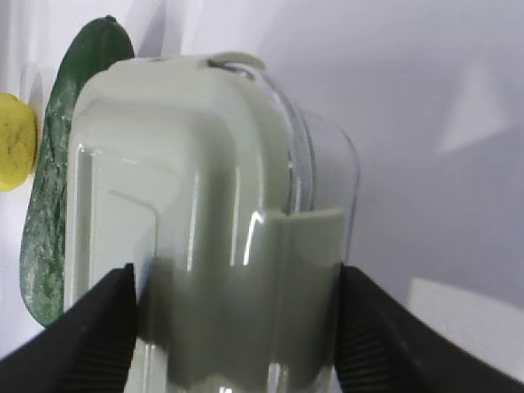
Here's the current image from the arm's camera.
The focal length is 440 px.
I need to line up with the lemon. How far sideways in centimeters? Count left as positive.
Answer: 15.2
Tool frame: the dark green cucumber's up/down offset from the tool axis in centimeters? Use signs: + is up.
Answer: 5.5
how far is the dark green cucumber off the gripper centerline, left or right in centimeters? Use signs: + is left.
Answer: 5.4
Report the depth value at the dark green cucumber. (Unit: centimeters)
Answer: 19.4
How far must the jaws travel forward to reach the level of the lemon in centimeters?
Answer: 19.9
